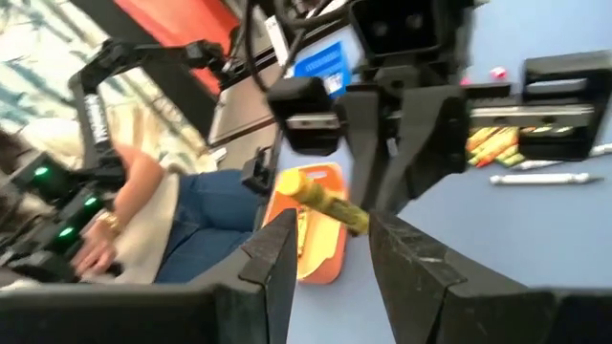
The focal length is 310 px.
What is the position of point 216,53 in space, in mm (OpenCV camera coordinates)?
(-240, -312, 830)

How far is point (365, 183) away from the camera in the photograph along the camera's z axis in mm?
148

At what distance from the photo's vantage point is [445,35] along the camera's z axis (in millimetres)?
166

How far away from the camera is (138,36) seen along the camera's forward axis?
8.019 feet

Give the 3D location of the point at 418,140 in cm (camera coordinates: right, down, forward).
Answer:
(5.3, -1.4, 14.6)

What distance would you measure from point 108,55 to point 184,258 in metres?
0.471

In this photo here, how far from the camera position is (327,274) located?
35.6 cm

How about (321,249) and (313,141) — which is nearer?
(313,141)

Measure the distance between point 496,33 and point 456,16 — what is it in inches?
15.00

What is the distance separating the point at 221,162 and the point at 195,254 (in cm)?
171.1

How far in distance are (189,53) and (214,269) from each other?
33.20 inches

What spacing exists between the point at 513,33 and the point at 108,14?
2.684 meters

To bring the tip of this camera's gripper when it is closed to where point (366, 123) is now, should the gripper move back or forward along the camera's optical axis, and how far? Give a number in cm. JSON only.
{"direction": "forward", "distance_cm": 5.8}

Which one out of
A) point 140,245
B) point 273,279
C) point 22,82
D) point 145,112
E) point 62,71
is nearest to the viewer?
point 273,279

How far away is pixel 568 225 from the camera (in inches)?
11.11

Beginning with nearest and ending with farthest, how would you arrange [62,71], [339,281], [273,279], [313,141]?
[273,279], [313,141], [339,281], [62,71]

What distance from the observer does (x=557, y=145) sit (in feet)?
0.537

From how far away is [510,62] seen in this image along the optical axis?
41.6 centimetres

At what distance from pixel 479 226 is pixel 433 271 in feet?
1.002

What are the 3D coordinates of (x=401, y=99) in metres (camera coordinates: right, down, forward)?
(0.054, -0.040, 0.177)

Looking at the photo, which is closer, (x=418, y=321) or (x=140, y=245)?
(x=418, y=321)

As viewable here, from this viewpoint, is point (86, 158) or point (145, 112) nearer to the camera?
point (86, 158)

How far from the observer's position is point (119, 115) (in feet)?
6.195

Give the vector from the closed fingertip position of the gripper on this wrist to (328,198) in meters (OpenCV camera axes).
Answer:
(-0.003, -0.009, 0.001)

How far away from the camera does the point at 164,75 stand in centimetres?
237.9

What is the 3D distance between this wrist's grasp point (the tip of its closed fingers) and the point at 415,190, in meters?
0.059

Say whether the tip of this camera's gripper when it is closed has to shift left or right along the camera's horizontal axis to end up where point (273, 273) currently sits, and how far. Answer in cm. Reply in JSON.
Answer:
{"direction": "left", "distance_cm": 1.7}
